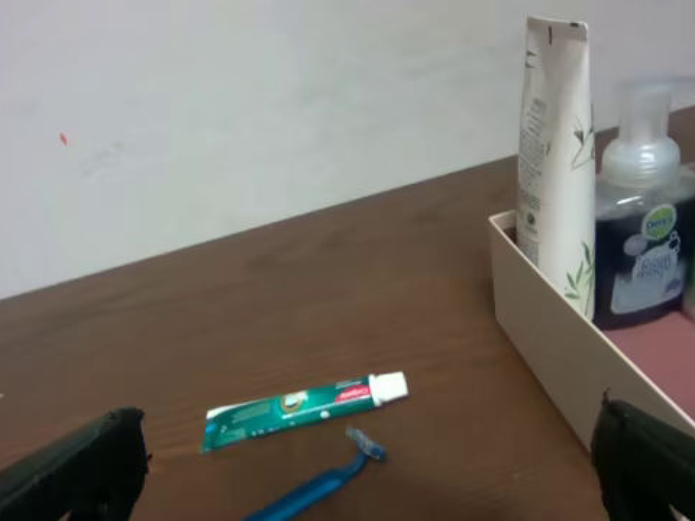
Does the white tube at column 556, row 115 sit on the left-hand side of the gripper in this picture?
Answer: no
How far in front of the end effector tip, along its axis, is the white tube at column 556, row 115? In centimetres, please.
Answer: 17.2 centimetres
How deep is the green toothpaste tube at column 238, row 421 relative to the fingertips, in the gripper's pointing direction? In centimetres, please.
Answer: 16.9 centimetres
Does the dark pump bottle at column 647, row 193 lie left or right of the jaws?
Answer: right
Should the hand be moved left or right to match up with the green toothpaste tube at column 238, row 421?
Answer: left
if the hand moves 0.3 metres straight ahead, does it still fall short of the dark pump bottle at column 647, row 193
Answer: no
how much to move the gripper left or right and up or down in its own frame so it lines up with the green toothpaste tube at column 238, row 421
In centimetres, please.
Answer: 8.3 centimetres to the left, 16.8 centimetres down
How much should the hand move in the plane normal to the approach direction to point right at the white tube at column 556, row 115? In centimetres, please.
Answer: 9.9 centimetres to the right, 3.5 centimetres up
